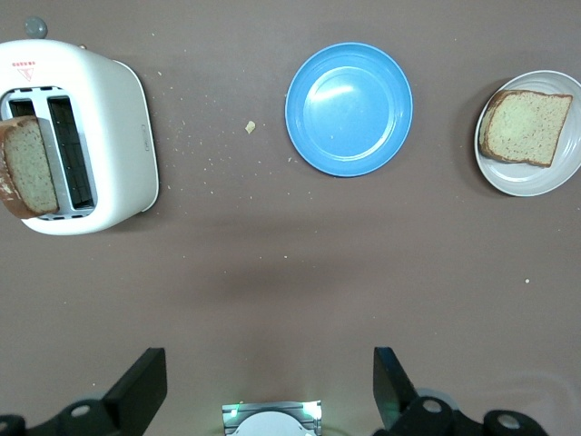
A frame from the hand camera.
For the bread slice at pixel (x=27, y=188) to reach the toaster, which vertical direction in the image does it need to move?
up
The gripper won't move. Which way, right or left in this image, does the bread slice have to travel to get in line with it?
right
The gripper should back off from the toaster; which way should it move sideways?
right
